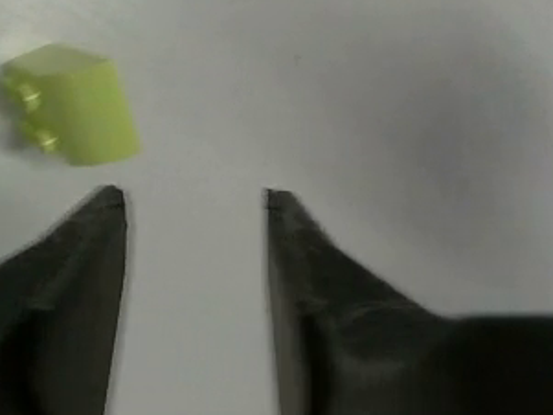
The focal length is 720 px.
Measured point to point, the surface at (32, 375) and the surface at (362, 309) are 38 mm apart.
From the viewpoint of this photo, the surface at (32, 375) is 81 mm away.
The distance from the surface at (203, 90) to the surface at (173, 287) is 83 mm.
